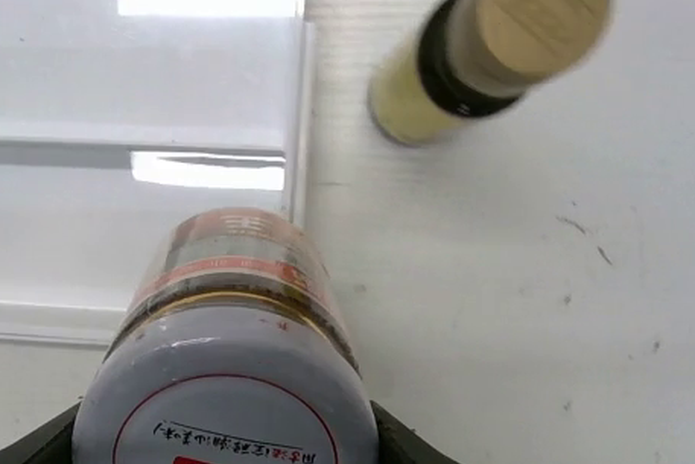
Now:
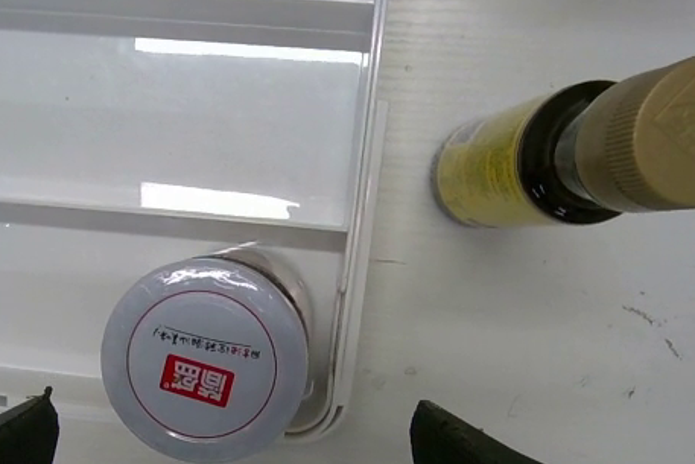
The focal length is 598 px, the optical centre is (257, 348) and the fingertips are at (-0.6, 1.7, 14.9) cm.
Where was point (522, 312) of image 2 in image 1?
[462, 227]
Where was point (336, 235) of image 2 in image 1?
[277, 156]
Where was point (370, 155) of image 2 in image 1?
[302, 77]
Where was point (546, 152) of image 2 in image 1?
[438, 53]
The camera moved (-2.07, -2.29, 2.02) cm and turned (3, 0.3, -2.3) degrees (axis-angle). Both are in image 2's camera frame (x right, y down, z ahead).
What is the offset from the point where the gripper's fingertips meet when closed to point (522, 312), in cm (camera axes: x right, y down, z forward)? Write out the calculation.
In image 1: (462, 227)
Lens distortion: small
With the camera's turn undone = (462, 227) rotated by (-3, -0.3, 2.3) degrees = (461, 268)
Parallax in x = 461 − 522 = -61 px
Pixels from centre = 461 − 257 = 204 px
Depth = (focal length × move right − pixels from centre × move ahead) / parallax = (598 × (-2.07) − 204 × 2.02) / (-61) = (-1237.86 − 412.08) / (-61) = -1649.94 / (-61) = 27.0 cm
Right of the camera = (x − centre x) × depth / focal length = (522 − 257) × 27.0 / 598 = 12.0 cm
Down from the camera = (y − centre y) × depth / focal length = (312 − 348) × 27.0 / 598 = -1.6 cm
Offset = (right, down, depth) − fingertips = (12.0, -1.6, 27.0) − (-0.6, 1.7, 14.9) = (12.6, -3.3, 12.1) cm
If I closed now, would that point be between the fingertips? no
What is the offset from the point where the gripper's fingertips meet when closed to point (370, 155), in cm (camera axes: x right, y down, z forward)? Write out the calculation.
In image 1: (302, 77)
Lens distortion: small
With the camera's turn undone = (302, 77) rotated by (-3, -0.3, 2.3) degrees = (308, 116)
Parallax in x = 308 − 370 = -62 px
Pixels from centre = 308 − 257 = 51 px
Depth = (focal length × move right − pixels from centre × move ahead) / parallax = (598 × (-2.07) − 51 × 2.02) / (-62) = (-1237.86 − 103.02) / (-62) = -1340.88 / (-62) = 21.6 cm
Right of the camera = (x − centre x) × depth / focal length = (370 − 257) × 21.6 / 598 = 4.1 cm
Down from the camera = (y − centre y) × depth / focal length = (155 − 348) × 21.6 / 598 = -7.0 cm
Offset = (right, down, depth) − fingertips = (4.1, -7.0, 21.6) − (-0.6, 1.7, 14.9) = (4.7, -8.7, 6.7) cm
If I closed now, would that point be between the fingertips? no
